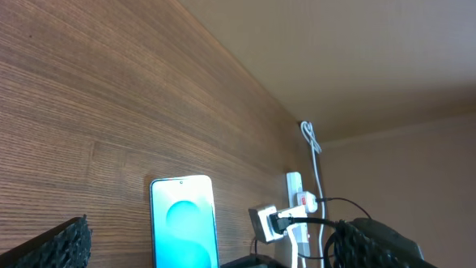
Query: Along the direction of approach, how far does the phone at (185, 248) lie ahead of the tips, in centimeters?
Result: 14.8 cm
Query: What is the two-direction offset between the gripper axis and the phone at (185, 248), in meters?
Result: left 0.037 m, down 0.175 m
